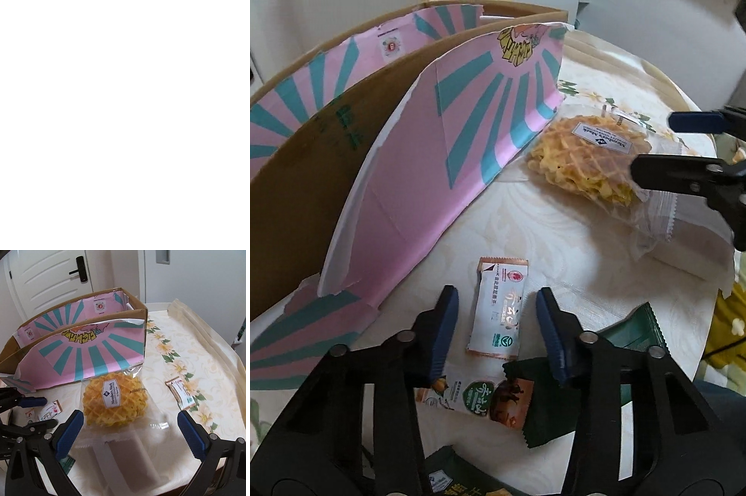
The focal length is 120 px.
Prompt: Work out how far the surface at x=36, y=418 is from the surface at x=119, y=292.
a) 12.6 inches
b) 57.4 inches
c) 26.9 inches
d) 122.7 inches
Response: a)

Prompt: Work out how far the surface at x=74, y=305 is from the surface at x=76, y=431.
a) 5.2 inches
b) 10.7 inches
Response: b)

Prompt: Work out how far the surface at x=51, y=294 is from the surface at x=187, y=447.
a) 345.3 inches
b) 50.8 inches
c) 182.3 inches
d) 96.2 inches
Response: b)

